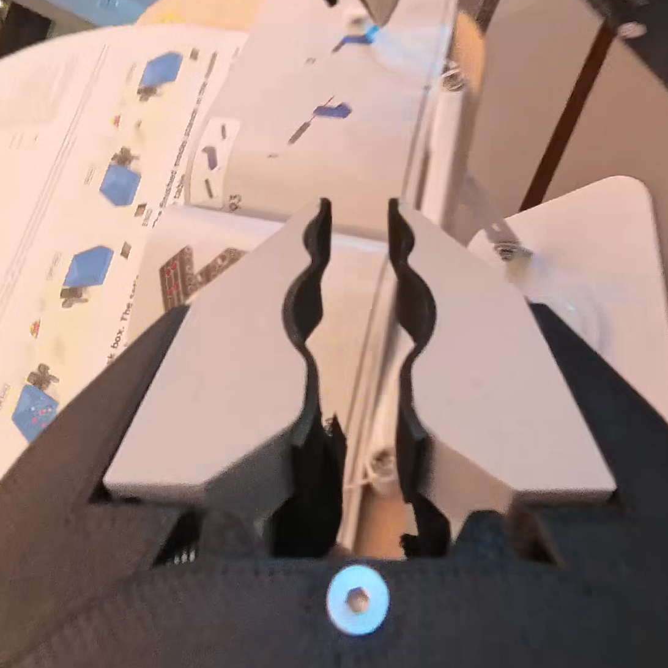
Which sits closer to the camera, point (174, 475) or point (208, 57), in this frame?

point (174, 475)

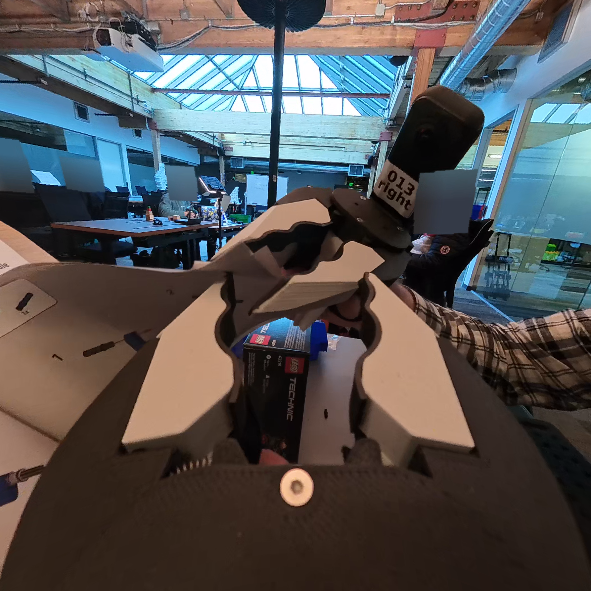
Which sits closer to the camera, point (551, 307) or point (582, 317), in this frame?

point (582, 317)

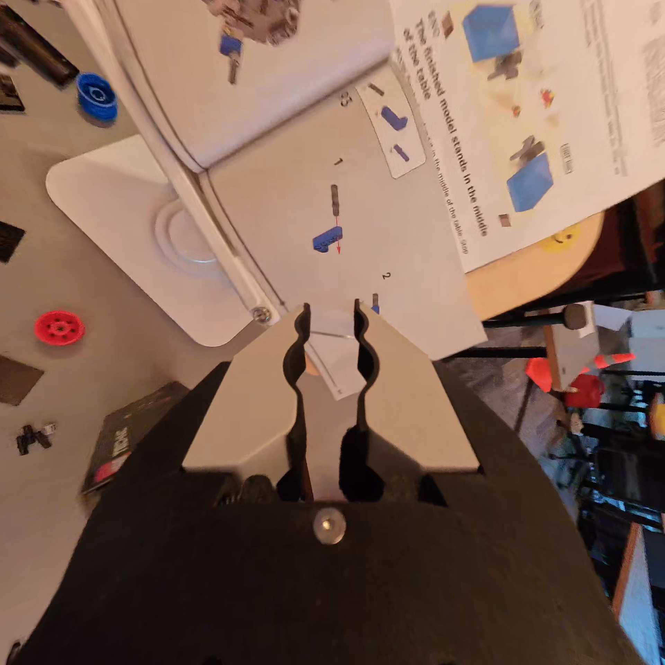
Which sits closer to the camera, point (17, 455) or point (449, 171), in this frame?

point (449, 171)

